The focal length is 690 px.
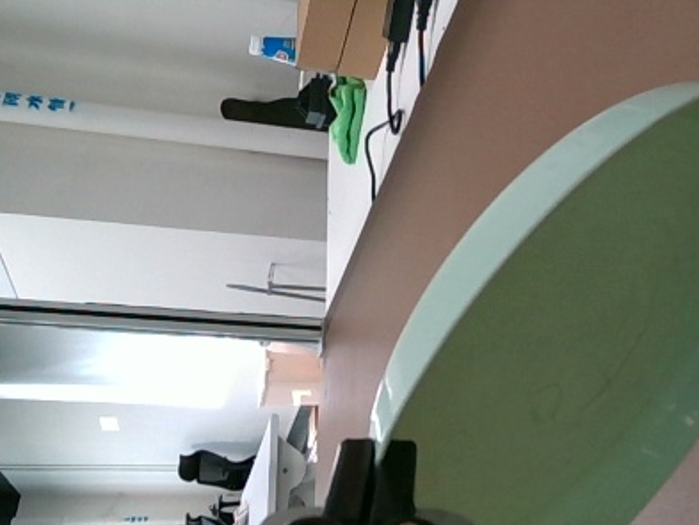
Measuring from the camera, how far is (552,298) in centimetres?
17.2

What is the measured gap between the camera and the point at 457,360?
0.547ft

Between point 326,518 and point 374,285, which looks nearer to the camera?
point 326,518

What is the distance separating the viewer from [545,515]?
22.5 centimetres

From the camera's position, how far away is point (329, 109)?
4.241 ft

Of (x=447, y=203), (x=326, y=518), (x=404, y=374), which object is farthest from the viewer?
(x=447, y=203)

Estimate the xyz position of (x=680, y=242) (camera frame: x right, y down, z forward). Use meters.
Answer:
(0.095, -0.006, 0.190)

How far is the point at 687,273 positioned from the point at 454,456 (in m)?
0.091

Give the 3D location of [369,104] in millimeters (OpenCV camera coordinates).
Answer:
(33, -261, 1126)

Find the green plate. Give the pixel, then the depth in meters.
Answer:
(612, 323), 0.194 meters

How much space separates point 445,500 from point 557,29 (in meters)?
0.356

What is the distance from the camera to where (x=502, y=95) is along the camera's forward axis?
0.536 meters

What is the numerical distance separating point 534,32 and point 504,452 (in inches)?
14.58

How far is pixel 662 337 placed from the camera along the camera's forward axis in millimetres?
214

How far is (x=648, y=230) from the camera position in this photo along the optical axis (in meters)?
0.178

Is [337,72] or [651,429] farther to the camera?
[337,72]

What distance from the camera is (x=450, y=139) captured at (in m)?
0.663

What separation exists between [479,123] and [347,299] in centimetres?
58.4
